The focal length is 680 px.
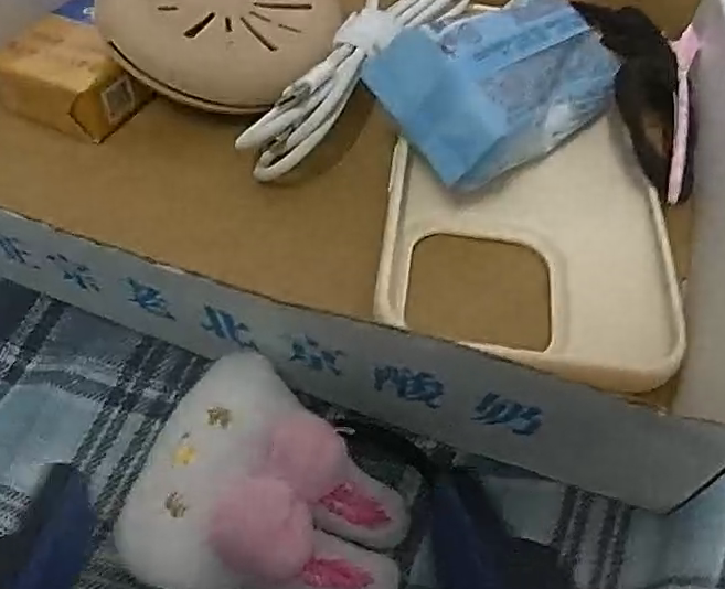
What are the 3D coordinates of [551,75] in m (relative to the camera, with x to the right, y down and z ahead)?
(0.049, -0.054, 0.161)

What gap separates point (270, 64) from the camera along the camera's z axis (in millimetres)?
187

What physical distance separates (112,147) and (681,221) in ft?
0.546

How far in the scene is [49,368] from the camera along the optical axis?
0.146 metres

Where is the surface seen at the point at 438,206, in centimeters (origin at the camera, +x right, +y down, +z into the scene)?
(2.0, -2.2, 17.3)

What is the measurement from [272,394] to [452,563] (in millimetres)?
42

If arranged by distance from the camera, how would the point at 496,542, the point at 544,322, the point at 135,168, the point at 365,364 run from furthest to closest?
1. the point at 135,168
2. the point at 544,322
3. the point at 365,364
4. the point at 496,542

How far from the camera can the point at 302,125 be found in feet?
0.550

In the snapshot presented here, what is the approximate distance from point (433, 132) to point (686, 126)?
0.082 m

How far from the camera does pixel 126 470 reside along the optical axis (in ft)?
0.435

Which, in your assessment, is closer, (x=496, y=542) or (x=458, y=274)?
(x=496, y=542)

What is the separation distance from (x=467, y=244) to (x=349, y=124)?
0.057m

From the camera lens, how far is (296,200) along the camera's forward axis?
0.179 meters

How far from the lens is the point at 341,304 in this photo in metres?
0.156

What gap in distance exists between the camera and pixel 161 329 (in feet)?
0.472

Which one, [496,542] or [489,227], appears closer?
[496,542]

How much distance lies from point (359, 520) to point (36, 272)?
0.092m

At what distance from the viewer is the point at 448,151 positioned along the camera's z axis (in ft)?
0.510

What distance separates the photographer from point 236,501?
0.103 metres

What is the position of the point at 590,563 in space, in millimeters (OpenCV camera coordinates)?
(47, 52, 122)

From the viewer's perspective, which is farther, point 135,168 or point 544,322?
point 135,168

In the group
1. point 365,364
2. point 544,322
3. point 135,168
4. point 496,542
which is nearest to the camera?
point 496,542

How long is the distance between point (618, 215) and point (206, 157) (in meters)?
0.116
